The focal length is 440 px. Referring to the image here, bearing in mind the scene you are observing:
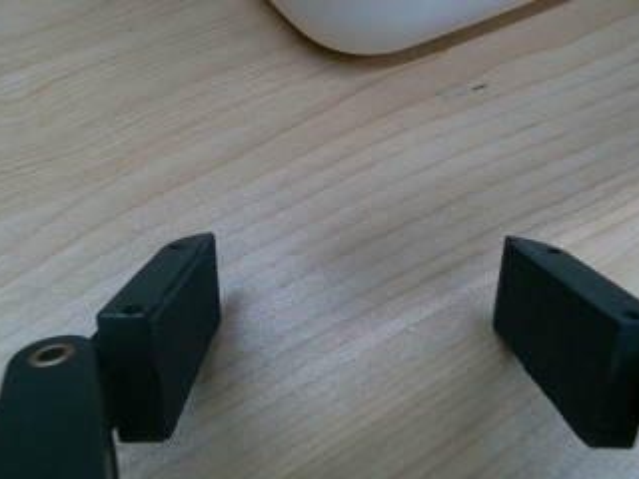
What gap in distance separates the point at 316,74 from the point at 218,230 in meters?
0.067

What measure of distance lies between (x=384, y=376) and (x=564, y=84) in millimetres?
119

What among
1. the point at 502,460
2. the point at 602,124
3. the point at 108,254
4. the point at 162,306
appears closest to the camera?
the point at 162,306

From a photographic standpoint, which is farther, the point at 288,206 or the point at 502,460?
the point at 288,206

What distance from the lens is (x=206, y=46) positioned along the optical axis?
15.5cm

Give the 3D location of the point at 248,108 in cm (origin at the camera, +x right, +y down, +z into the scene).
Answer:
(-2.3, -4.3, 14.1)

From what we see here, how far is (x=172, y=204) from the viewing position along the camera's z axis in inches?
4.84

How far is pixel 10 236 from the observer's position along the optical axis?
4.61 inches

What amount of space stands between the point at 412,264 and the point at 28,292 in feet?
0.325

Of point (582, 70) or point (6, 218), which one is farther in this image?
point (582, 70)

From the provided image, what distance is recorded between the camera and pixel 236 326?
10.6 cm

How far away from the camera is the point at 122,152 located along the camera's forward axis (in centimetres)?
13.2

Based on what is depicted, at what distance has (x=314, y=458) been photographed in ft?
0.302

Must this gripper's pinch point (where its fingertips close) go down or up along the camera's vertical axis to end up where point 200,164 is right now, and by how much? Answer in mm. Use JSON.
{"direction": "up", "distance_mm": 30}

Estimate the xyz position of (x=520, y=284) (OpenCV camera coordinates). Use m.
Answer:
(0.037, 0.008, 0.081)

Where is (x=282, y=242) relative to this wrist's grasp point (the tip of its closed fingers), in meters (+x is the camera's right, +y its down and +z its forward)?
(-0.019, -0.007, 0.004)

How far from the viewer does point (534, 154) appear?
0.133m

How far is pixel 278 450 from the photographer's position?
9.3 centimetres

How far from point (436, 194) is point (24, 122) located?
131 mm

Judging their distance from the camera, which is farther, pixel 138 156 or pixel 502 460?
pixel 138 156

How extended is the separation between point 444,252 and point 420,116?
4.9cm

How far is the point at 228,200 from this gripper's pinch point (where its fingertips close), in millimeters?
41

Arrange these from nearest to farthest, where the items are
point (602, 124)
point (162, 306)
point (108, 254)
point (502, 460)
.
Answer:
point (162, 306)
point (502, 460)
point (108, 254)
point (602, 124)

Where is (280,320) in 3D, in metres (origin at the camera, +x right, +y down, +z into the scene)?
(-0.010, 0.020, 0.107)

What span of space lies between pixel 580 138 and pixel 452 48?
54 mm

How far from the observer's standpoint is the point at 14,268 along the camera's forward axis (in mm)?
113

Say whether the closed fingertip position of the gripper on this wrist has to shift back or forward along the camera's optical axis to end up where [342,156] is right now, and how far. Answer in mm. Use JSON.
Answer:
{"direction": "forward", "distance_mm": 18}
